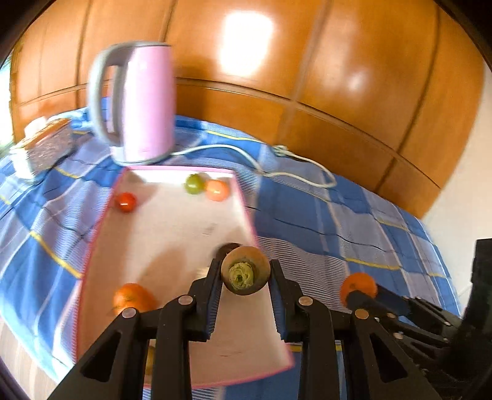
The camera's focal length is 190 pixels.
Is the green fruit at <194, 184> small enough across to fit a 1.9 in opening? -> yep
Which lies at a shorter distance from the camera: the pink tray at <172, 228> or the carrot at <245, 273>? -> The carrot is nearer.
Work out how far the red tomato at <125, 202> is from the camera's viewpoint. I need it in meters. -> Estimated at 0.22 m.
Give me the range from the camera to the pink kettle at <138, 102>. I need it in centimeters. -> Maybe 24 cm.
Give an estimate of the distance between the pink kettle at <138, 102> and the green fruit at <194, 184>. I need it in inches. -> They're about 7 in apart.
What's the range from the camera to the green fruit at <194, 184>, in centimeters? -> Its depth is about 28 cm.
